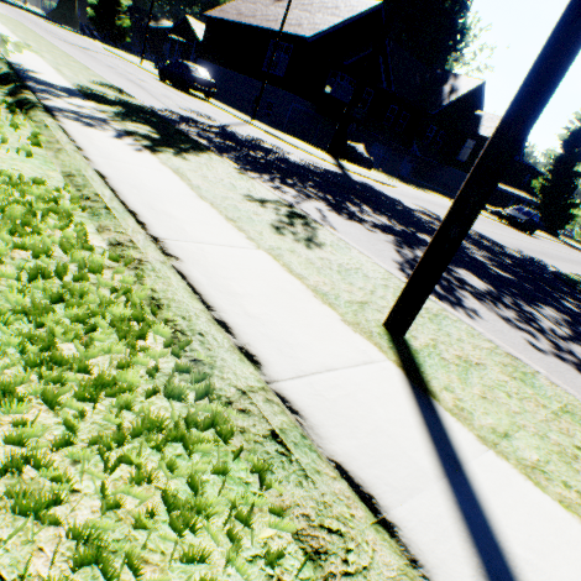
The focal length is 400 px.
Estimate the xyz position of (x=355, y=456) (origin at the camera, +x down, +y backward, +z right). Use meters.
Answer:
(0.81, -1.87, 0.31)

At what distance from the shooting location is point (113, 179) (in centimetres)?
421

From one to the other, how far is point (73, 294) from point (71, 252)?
0.52 metres

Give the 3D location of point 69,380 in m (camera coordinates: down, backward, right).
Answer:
(0.40, -1.71, -0.99)

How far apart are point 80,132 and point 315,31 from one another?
28.1m

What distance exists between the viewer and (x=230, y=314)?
263 cm

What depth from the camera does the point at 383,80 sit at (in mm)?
32255

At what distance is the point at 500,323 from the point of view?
18.0 feet

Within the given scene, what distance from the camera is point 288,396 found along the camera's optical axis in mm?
2089

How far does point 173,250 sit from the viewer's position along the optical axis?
10.5 feet

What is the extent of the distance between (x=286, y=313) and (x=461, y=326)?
230 centimetres

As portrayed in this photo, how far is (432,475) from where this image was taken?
6.46ft

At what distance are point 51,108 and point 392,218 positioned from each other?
7.78 meters

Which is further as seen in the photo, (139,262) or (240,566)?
(139,262)

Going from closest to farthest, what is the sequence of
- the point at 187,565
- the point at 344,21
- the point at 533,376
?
the point at 187,565 < the point at 533,376 < the point at 344,21

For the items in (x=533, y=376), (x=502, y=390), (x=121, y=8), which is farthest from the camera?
(x=121, y=8)

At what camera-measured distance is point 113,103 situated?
908cm

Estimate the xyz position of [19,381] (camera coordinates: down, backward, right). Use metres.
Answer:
(0.38, -1.58, -1.13)

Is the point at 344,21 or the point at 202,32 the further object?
the point at 202,32

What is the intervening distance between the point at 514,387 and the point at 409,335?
3.14ft

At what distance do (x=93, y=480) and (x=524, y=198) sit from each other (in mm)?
61271

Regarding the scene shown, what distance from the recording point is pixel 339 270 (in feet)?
14.5

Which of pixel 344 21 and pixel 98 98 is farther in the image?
pixel 344 21
